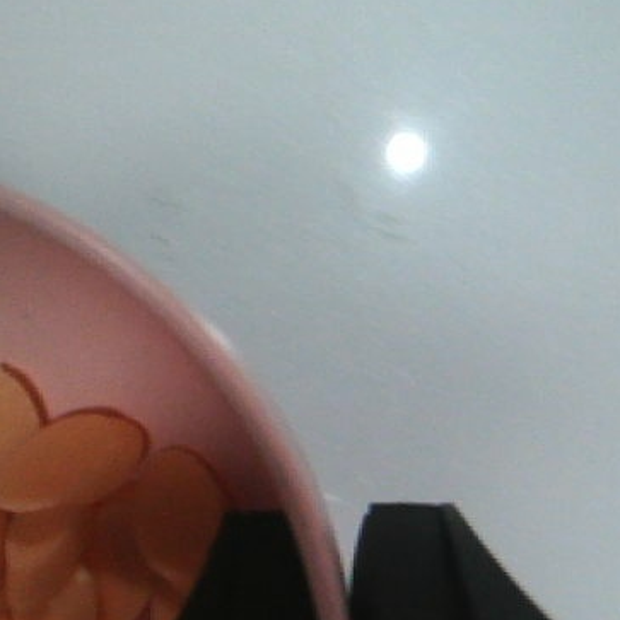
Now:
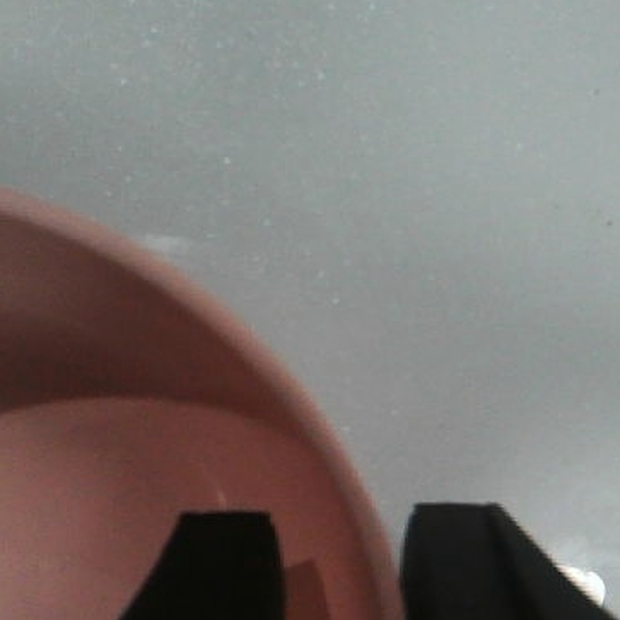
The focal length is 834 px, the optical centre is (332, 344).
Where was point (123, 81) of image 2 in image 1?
out of view
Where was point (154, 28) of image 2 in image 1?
out of view
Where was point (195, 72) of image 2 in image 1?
out of view
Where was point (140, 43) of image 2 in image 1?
out of view
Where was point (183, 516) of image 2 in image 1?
on the gripper
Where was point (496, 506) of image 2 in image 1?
on the gripper
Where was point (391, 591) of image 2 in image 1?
on the gripper
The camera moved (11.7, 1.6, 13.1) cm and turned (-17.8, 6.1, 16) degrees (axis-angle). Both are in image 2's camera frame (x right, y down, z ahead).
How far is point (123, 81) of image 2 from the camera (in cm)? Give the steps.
Same point in image 1: out of view, so can't triangulate
Depth ≈ 16.2 cm
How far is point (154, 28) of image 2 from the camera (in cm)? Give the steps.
Same point in image 1: out of view, so can't triangulate
Depth ≈ 16.1 cm
